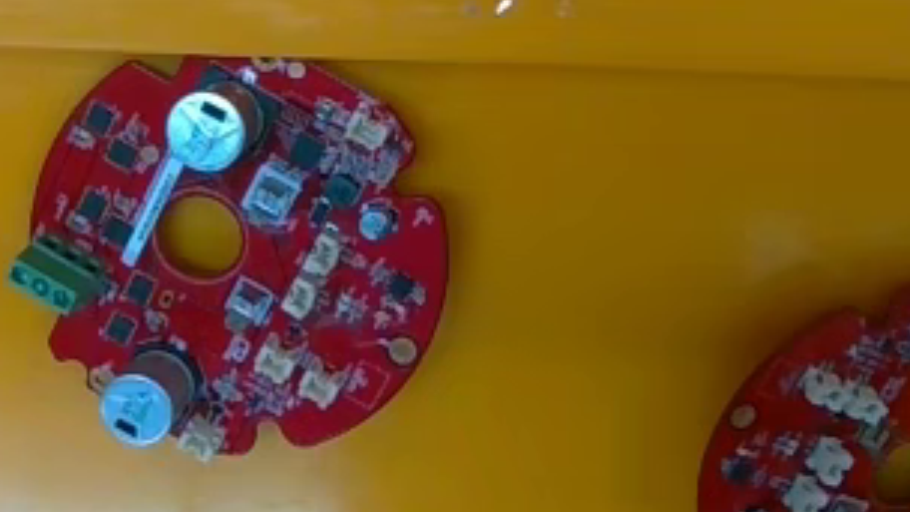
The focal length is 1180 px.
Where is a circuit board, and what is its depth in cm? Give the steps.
Location: (333, 291)
Endpoints: (63, 132), (416, 363)
Size in the image = sqrt((416 - 63)^2 + (363 - 132)^2) = 422 px
True size: about 9.1 cm
Depth = focal length * true size / size in the image = 1180 * 9.1 / 422 = 25.4 cm
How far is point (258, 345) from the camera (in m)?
0.258
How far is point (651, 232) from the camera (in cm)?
26.6
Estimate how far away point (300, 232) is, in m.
0.251
